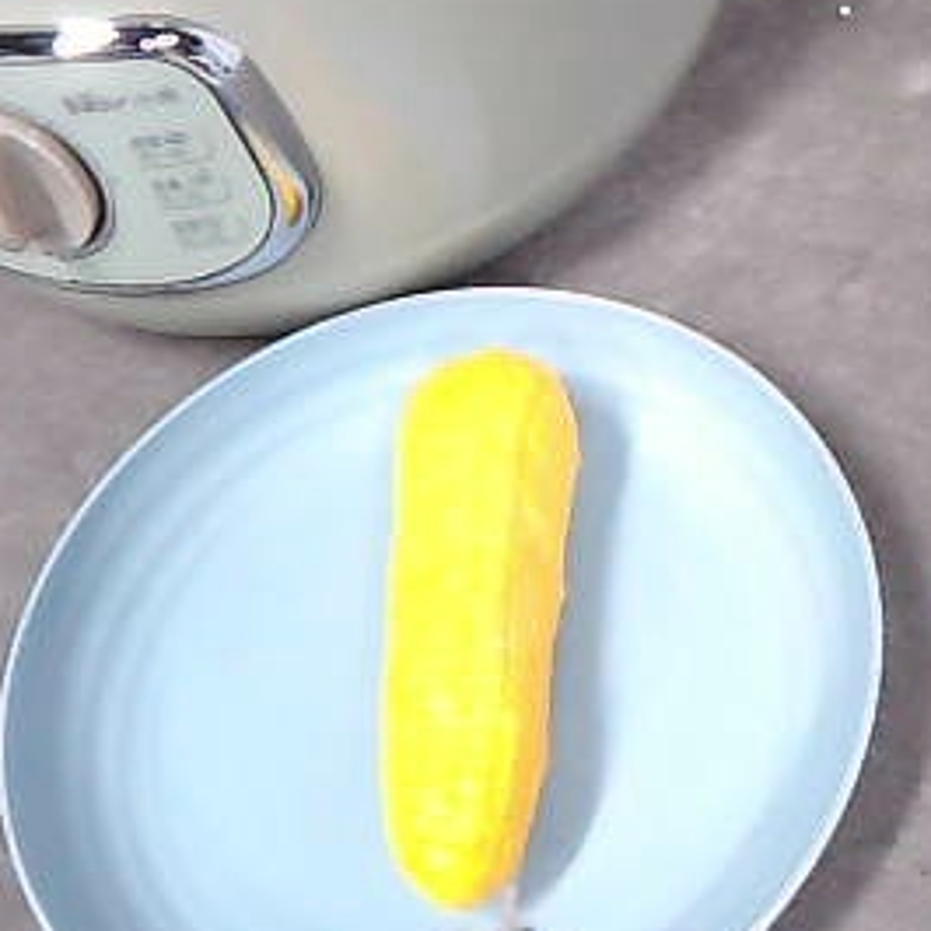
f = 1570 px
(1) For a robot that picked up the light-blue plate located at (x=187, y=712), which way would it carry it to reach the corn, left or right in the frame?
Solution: right
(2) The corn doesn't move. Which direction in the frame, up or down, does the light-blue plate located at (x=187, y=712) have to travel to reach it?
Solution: up
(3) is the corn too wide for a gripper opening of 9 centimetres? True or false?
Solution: false
